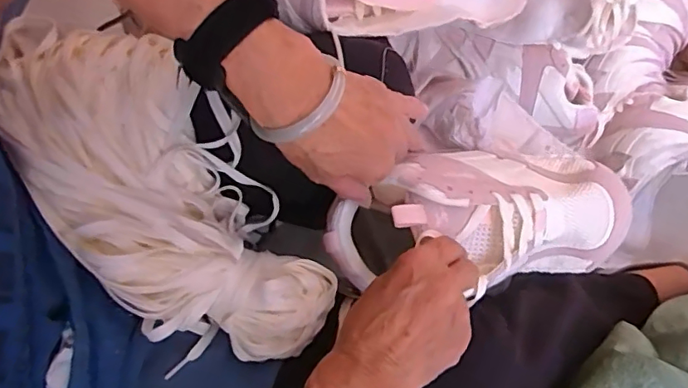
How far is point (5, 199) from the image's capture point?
0.322 metres

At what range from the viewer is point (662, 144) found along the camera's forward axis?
65.5 cm

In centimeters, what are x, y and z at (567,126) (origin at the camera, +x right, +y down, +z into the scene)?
(25.7, -7.7, 61.0)

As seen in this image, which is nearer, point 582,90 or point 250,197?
point 250,197

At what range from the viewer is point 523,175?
1.382ft

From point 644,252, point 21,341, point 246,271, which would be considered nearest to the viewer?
point 21,341

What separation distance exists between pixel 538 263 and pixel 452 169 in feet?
0.398

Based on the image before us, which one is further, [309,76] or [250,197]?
[250,197]

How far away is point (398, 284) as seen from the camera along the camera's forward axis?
1.078 ft

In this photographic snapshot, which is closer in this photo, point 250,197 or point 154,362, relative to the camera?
point 154,362

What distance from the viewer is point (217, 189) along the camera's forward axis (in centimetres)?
40.2

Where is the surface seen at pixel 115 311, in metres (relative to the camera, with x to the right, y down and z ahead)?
(-0.157, 0.081, 0.373)

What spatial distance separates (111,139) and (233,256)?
11.9 cm

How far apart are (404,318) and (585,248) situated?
193 millimetres

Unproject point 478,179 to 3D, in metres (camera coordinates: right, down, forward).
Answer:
(0.103, -0.012, 0.409)

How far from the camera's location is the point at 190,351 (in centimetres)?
38.9

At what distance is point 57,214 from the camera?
0.361 meters

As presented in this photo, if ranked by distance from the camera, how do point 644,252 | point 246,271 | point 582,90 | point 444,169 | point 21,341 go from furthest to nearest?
point 644,252 → point 582,90 → point 444,169 → point 246,271 → point 21,341

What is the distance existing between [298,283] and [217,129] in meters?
0.124

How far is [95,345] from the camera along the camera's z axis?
35.6 centimetres

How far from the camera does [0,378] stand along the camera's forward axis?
0.294 meters

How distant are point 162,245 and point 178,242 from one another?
0.44 inches

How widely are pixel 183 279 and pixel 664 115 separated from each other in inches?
24.41
